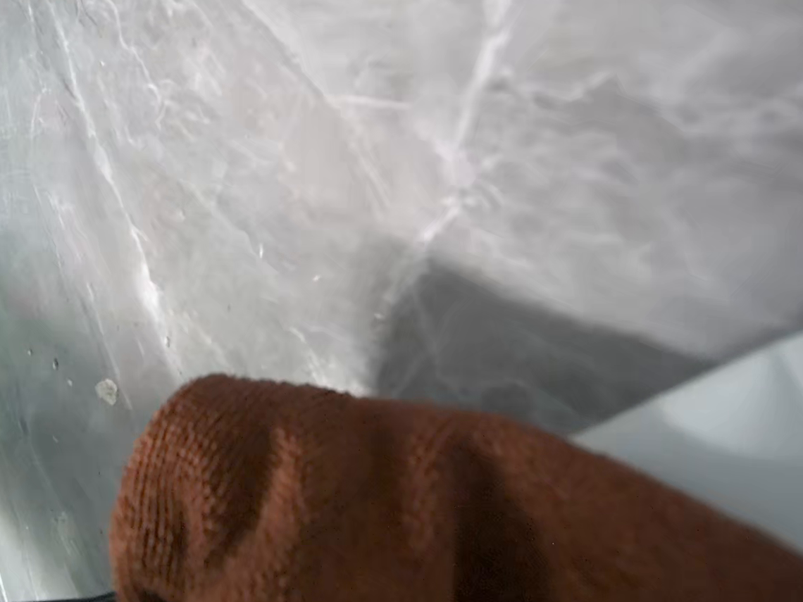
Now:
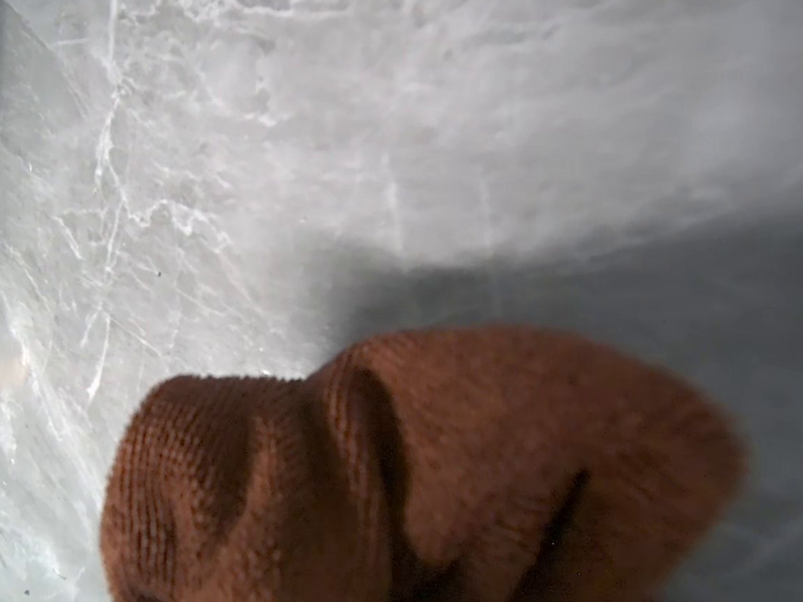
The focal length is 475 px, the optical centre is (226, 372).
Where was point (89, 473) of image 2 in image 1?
out of view
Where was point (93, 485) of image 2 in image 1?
out of view
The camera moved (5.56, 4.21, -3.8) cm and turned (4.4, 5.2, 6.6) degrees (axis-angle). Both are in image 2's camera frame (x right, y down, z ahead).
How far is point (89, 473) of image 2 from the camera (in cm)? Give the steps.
In image 1: out of view, so can't triangulate
Depth ≈ 15.4 cm
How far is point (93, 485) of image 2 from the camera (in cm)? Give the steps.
In image 1: out of view, so can't triangulate
Depth ≈ 15.4 cm
